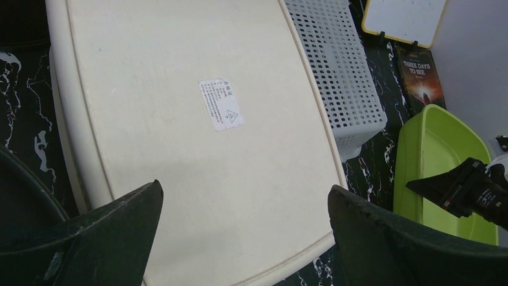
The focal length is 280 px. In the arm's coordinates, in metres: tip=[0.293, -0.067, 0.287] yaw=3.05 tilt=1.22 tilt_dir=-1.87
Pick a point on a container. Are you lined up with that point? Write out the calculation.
Container: at (192, 176)
Where the gripper would land if it went straight down: (194, 202)
Error right in the image ≈ -0.003 m
Error up in the image ≈ 0.021 m
Image right, in the arm's axes = (cos(yaw), sin(yaw)) = (cos(3.05), sin(3.05)) = (-0.996, 0.091)
Image up, in the arm's axes = (-sin(yaw), cos(yaw)) = (-0.091, -0.996)
Move = error right * image right + error up * image up = -0.003 * (-0.996, 0.091) + 0.021 * (-0.091, -0.996) = (0.001, -0.021) m
New position = tip + move = (0.293, -0.067) + (0.001, -0.021) = (0.294, -0.088) m
Distance to move = sqrt(0.001^2 + (-0.021)^2) = 0.021 m
Lined up (within 0.02 m)? 0.021 >= 0.02, so no
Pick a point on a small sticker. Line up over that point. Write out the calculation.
Small sticker: at (221, 104)
Where the gripper would land if it went straight down: (194, 202)
Error right in the image ≈ 0.019 m
Error up in the image ≈ 0.089 m
Image right, in the arm's axes = (cos(yaw), sin(yaw)) = (cos(3.05), sin(3.05)) = (-0.996, 0.091)
Image up, in the arm's axes = (-sin(yaw), cos(yaw)) = (-0.091, -0.996)
Move = error right * image right + error up * image up = 0.019 * (-0.996, 0.091) + 0.089 * (-0.091, -0.996) = (-0.027, -0.087) m
New position = tip + move = (0.293, -0.067) + (-0.027, -0.087) = (0.266, -0.154) m
Distance to move = sqrt((-0.027)^2 + (-0.087)^2) = 0.091 m
Lined up before moving (within 0.02 m)? 0.091 >= 0.02, so no
